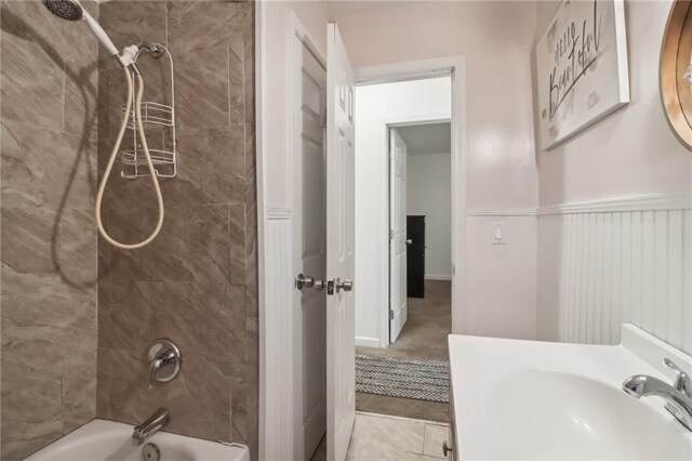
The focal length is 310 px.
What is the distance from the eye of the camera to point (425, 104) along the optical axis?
2.79 m

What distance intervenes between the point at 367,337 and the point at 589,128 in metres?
2.35

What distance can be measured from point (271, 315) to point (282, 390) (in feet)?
1.09

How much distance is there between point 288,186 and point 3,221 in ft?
3.13

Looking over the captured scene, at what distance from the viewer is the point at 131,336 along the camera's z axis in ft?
4.13

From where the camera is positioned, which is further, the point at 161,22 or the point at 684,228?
the point at 161,22

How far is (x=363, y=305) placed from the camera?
291 centimetres

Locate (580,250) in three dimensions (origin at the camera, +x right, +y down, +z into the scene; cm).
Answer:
(93, 8, 123)

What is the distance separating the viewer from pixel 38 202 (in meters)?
1.12

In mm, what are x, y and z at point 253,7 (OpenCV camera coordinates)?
(-329, -795, 1095)

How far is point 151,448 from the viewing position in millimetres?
1167

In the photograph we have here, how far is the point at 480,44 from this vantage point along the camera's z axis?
5.81 ft

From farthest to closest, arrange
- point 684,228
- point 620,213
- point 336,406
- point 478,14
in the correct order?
point 478,14 > point 336,406 > point 620,213 > point 684,228

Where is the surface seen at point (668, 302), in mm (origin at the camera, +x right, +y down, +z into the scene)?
(776, 173, 739)

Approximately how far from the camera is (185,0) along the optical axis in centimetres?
116

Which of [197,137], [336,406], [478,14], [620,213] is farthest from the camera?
[478,14]

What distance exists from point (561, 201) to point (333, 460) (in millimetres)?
1533

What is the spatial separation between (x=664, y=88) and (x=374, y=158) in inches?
87.3

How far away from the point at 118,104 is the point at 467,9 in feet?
6.16

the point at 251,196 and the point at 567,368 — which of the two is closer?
the point at 567,368

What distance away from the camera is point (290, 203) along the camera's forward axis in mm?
1325

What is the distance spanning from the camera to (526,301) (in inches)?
68.7
